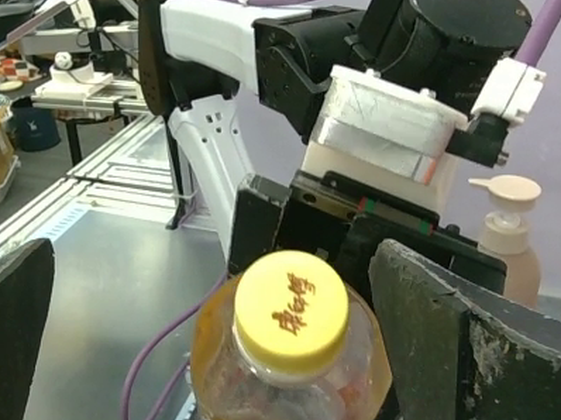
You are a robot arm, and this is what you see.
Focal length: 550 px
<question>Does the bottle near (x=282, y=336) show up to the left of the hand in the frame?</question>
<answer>nope</answer>
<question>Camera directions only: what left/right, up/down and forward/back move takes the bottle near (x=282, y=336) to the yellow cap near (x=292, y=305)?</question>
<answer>0.003 meters to the right; 0.007 meters up; 0.005 meters forward</answer>
